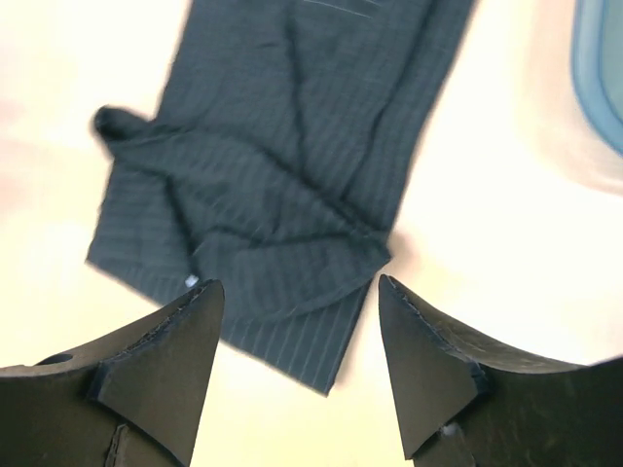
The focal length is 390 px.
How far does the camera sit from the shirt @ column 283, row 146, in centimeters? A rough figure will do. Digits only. 34
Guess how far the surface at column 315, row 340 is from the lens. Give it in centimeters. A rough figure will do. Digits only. 33
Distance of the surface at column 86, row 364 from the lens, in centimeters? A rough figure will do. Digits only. 7
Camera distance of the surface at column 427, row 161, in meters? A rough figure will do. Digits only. 0.31
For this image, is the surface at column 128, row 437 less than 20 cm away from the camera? Yes
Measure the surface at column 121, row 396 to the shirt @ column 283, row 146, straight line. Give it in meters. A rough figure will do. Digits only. 0.30
